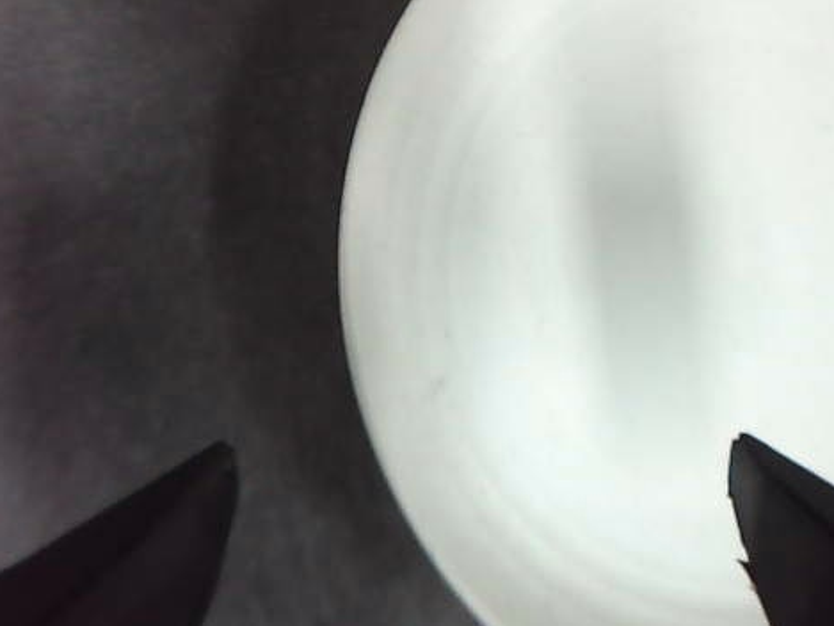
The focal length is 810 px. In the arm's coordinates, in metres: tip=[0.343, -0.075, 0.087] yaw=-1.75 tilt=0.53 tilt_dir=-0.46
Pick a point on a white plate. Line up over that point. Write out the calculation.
White plate: pixel (696, 173)
Going straight down, the gripper lands at: (453, 440)
Error right in the image ≈ 0.061 m
Error up in the image ≈ 0.063 m
Image right, in the arm's axes = (cos(yaw), sin(yaw)) = (cos(-1.75), sin(-1.75)) = (-0.178, -0.984)
Image up, in the arm's axes = (-sin(yaw), cos(yaw)) = (0.984, -0.178)
Move = error right × image right + error up × image up = 0.061 × (-0.178, -0.984) + 0.063 × (0.984, -0.178) = (0.051, -0.071) m
Target = tip + move = (0.343, -0.075) + (0.051, -0.071) = (0.394, -0.146) m
Distance to move = √(0.051² + (-0.071)²) = 0.087 m
Already lined up (within 0.02 m)? 0.087 ≥ 0.02, so no
